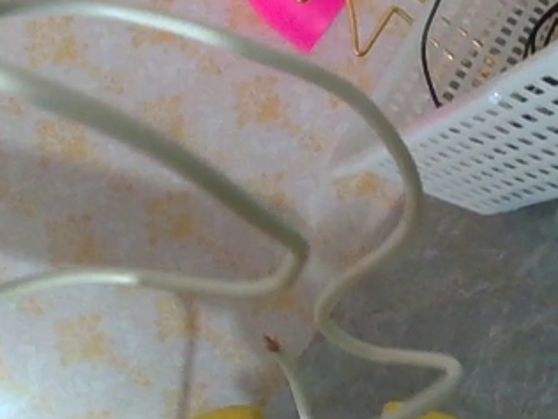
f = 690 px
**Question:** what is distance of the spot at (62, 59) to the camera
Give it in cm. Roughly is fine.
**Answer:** Around 65 cm.

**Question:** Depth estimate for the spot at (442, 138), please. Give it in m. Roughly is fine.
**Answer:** The depth is 0.32 m.

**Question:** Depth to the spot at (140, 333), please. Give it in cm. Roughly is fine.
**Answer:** 68 cm.

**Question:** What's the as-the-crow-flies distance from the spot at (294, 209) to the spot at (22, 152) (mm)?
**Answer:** Best guess: 261 mm.

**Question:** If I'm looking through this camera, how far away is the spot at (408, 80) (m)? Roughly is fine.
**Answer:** Looks like 0.47 m.

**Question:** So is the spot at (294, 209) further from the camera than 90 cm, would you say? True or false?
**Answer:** false

